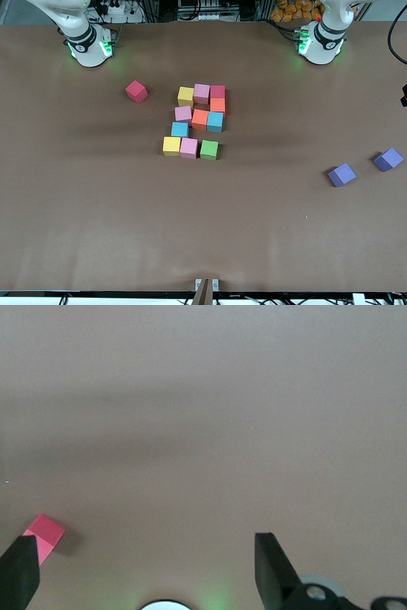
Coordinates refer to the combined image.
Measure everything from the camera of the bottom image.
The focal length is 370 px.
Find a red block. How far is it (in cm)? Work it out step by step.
Pixel: (43, 535)
Endpoints: (28, 527), (54, 548)
Apparent span = sqrt((54 - 28)^2 + (548 - 527)^2) = 33 px
Real span ≈ 6.1 cm
Depth = focal length * real span / apparent span = 370 * 6.1 / 33 = 68.4 cm
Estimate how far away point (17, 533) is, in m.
0.731
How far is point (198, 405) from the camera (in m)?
0.657
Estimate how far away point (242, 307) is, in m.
0.620
